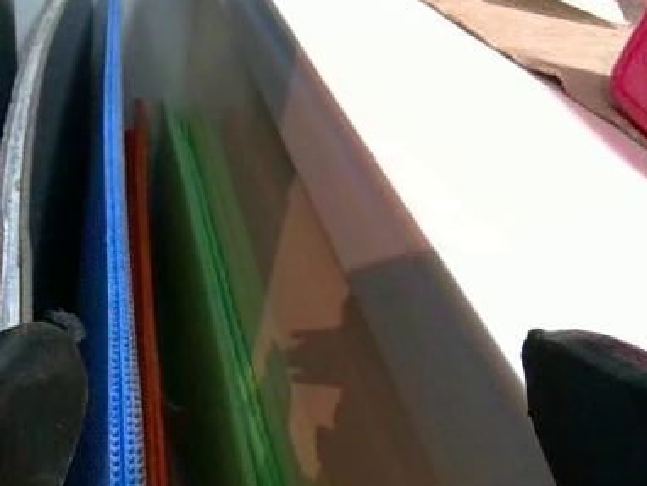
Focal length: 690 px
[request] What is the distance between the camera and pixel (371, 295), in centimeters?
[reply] 18.5 centimeters
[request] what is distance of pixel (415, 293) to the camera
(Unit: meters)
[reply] 0.162 meters
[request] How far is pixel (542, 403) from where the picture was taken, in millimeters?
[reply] 101 millimeters
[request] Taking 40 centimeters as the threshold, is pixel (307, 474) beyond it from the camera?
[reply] no
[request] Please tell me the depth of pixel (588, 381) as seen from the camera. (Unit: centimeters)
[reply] 8.8 centimeters
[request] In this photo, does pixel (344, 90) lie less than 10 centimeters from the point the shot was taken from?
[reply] no
